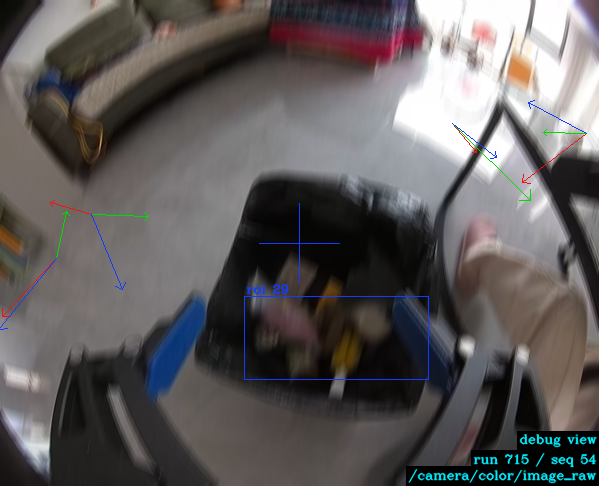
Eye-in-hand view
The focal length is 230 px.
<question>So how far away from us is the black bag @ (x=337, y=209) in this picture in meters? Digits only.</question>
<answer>0.366</answer>
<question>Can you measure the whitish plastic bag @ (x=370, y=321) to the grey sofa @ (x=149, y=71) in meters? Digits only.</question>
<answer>1.422</answer>
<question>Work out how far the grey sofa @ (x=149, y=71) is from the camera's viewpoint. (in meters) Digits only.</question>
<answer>0.760</answer>
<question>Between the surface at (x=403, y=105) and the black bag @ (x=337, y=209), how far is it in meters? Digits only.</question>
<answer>0.922</answer>
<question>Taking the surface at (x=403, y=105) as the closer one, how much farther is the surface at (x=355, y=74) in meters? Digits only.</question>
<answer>0.172</answer>
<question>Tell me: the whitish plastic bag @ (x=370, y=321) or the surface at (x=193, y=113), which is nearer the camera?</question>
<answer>whitish plastic bag @ (x=370, y=321)</answer>
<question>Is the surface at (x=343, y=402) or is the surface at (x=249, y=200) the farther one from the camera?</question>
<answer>surface at (x=249, y=200)</answer>
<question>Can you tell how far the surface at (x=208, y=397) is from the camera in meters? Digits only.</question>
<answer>0.409</answer>
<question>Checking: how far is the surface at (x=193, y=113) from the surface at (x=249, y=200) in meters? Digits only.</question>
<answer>0.924</answer>
